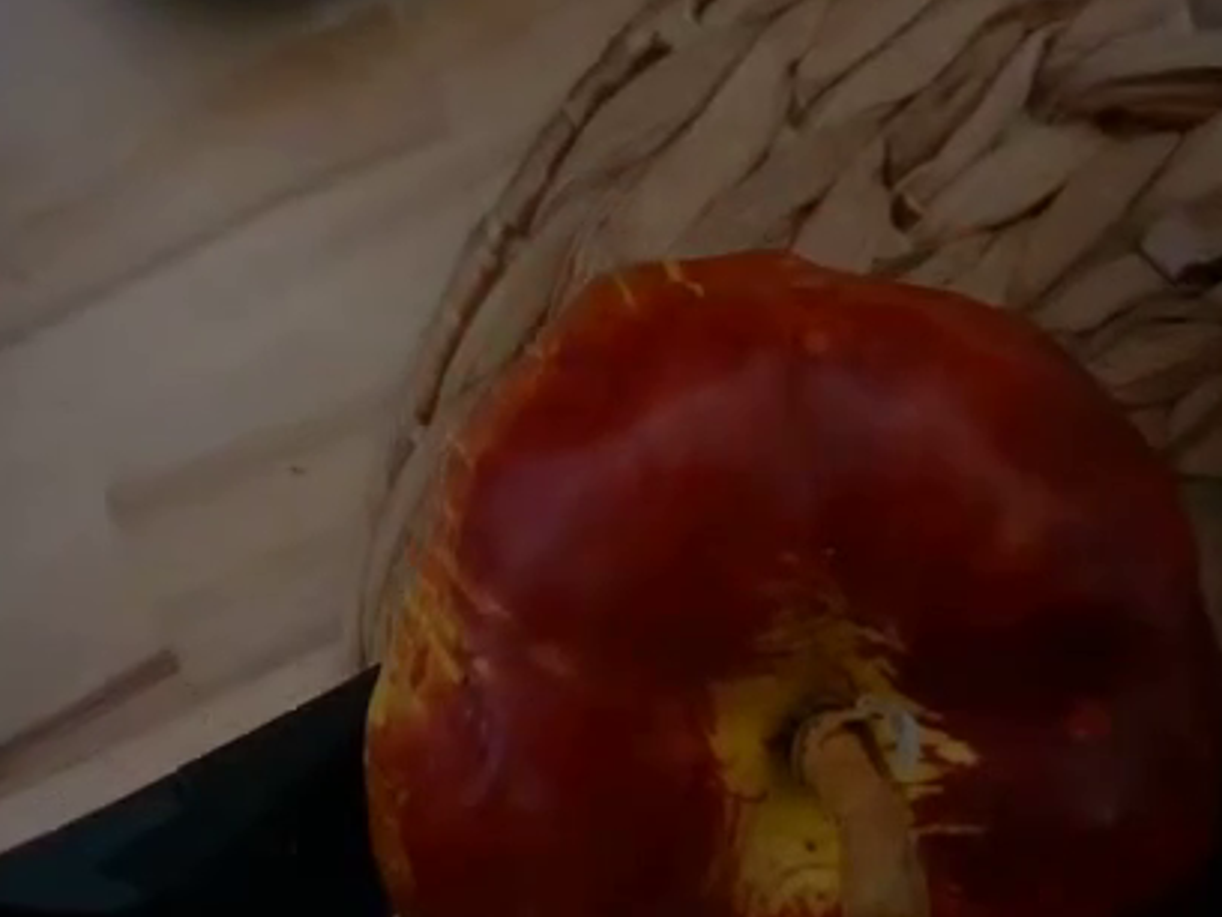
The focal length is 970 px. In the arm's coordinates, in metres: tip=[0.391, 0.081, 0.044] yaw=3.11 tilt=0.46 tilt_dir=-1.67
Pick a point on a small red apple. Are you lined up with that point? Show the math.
Small red apple: at (789, 651)
Where the gripper would land: (776, 708)
Gap right in the image ≈ -0.004 m
Gap up in the image ≈ 0.007 m
Image right, in the arm's axes = (cos(yaw), sin(yaw)) = (cos(3.11), sin(3.11)) = (-1.000, 0.032)
Image up, in the arm's axes = (-sin(yaw), cos(yaw)) = (-0.032, -1.000)
Move = gap right × image right + gap up × image up = -0.004 × (-1.000, 0.032) + 0.007 × (-0.032, -1.000) = (0.004, -0.007) m
New position = tip + move = (0.391, 0.081) + (0.004, -0.007) = (0.395, 0.074) m
Length of the move = √(0.004² + (-0.007)²) = 0.008 m
Lined up (within 0.02 m)? 0.008 < 0.02, so yes
